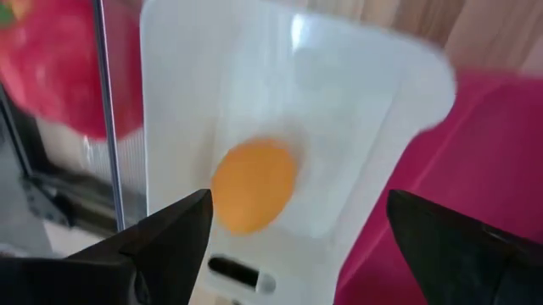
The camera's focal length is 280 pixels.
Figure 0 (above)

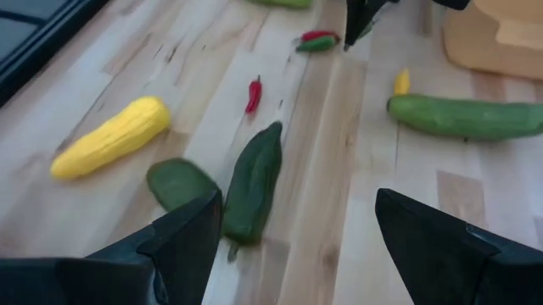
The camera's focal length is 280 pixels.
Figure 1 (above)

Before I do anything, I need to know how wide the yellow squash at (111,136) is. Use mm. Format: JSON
{"value_mm": 34}
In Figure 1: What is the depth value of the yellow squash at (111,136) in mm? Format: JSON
{"value_mm": 261}
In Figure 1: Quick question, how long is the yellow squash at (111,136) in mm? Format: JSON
{"value_mm": 119}
